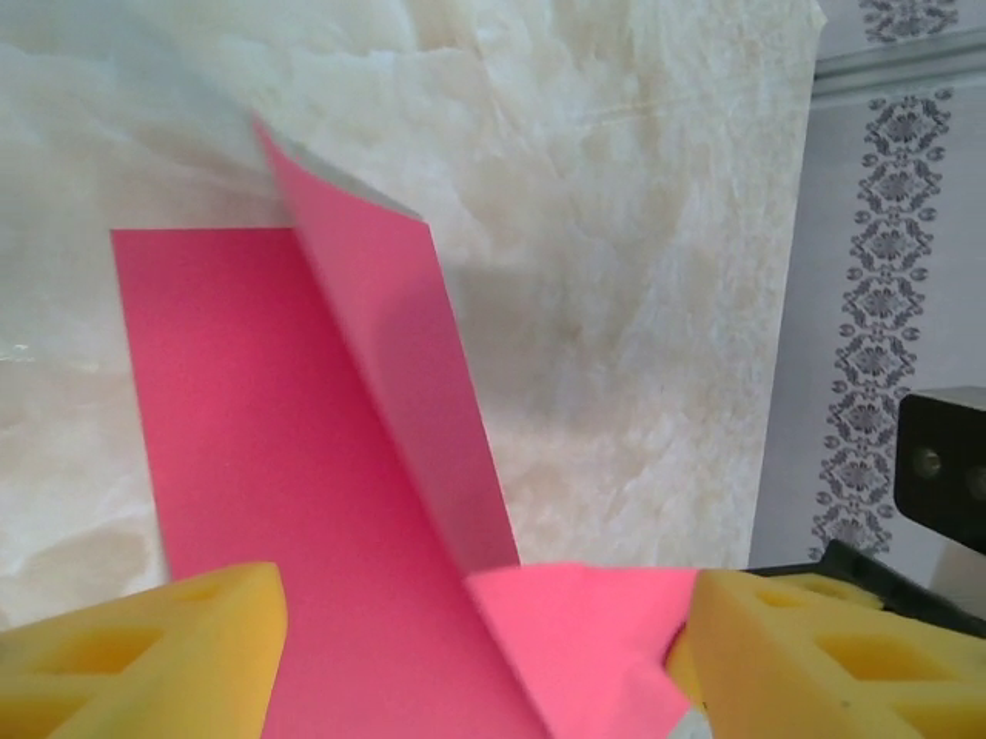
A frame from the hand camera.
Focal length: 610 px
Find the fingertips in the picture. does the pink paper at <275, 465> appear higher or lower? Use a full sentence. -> In the picture, the pink paper at <275, 465> appears higher than the fingertips.
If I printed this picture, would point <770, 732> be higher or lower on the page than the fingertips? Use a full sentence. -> In the picture, point <770, 732> appears lower than the fingertips.
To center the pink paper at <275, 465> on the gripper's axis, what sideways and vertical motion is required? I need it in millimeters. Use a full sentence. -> To line the gripper up with the pink paper at <275, 465> in its own frame, it should move 60mm to the left and 26mm down.
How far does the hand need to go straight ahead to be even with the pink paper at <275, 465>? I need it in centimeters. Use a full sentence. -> To be level with the pink paper at <275, 465>, the gripper must still advance 7.3cm.
